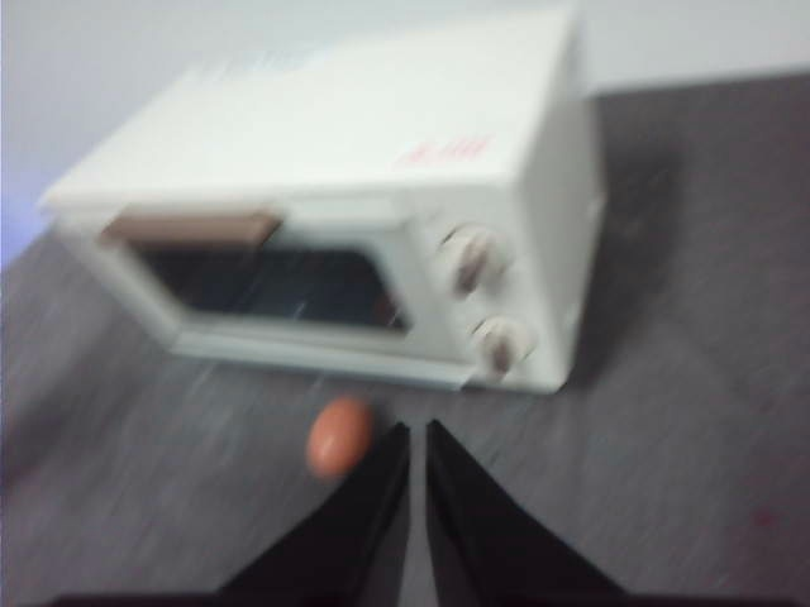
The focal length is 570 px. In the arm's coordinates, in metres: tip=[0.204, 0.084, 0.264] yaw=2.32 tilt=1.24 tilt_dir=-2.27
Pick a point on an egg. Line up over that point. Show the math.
Egg: pixel (338, 438)
Going straight down, the gripper lands: below the image
Gap right in the image ≈ -0.123 m
Gap up in the image ≈ 0.160 m
Image right, in the arm's axes = (cos(yaw), sin(yaw)) = (cos(2.32), sin(2.32)) = (-0.681, 0.732)
Image up, in the arm's axes = (-sin(yaw), cos(yaw)) = (-0.732, -0.681)
Move = gap right × image right + gap up × image up = -0.123 × (-0.681, 0.732) + 0.160 × (-0.732, -0.681) = (-0.033, -0.199) m
New position = tip + move = (0.204, 0.084) + (-0.033, -0.199) = (0.171, -0.115) m
Length of the move = √((-0.033)² + (-0.199)²) = 0.202 m
Lined up before the move (within 0.02 m)? 0.202 ≥ 0.02, so no
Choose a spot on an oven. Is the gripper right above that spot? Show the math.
Oven: pixel (341, 209)
Going straight down, the gripper lands: below the image
Gap right in the image ≈ -0.062 m
Gap up in the image ≈ 0.198 m
Image right, in the arm's axes = (cos(yaw), sin(yaw)) = (cos(2.32), sin(2.32)) = (-0.681, 0.732)
Image up, in the arm's axes = (-sin(yaw), cos(yaw)) = (-0.732, -0.681)
Move = gap right × image right + gap up × image up = -0.062 × (-0.681, 0.732) + 0.198 × (-0.732, -0.681) = (-0.103, -0.180) m
New position = tip + move = (0.204, 0.084) + (-0.103, -0.180) = (0.101, -0.096) m
Length of the move = √((-0.103)² + (-0.180)²) = 0.207 m
Lined up (within 0.02 m)? 0.207 ≥ 0.02, so no
